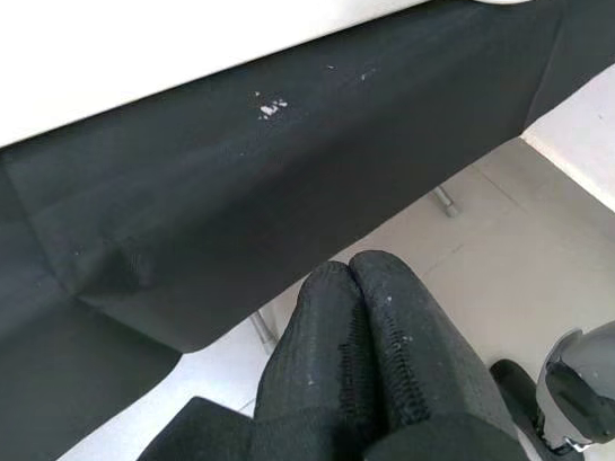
Operator: Which of the spot at pixel (370, 278) and the spot at pixel (488, 424) is the camera farther from?
A. the spot at pixel (488, 424)
B. the spot at pixel (370, 278)
Robot: B
Operator: Which of the two, the spot at pixel (467, 64) or the spot at pixel (502, 184), is further from the camera?
A. the spot at pixel (502, 184)
B. the spot at pixel (467, 64)
Robot: A
Operator: Say how far the spot at pixel (168, 444) is from the spot at pixel (502, 184).
A. 198.6cm
B. 94.6cm
Robot: B
Operator: Which is the more faraway one, the spot at pixel (312, 41) or the spot at pixel (168, 444)?
A. the spot at pixel (168, 444)
B. the spot at pixel (312, 41)
Robot: B
Operator: What depth would a depth sensor at the camera report for the spot at pixel (542, 142)?
A. 65.1cm
B. 93.5cm
Robot: B
Operator: What is the direct line distance between the spot at pixel (467, 64) and the spot at pixel (370, 278)?
A. 35.1cm
B. 19.8cm
Robot: B
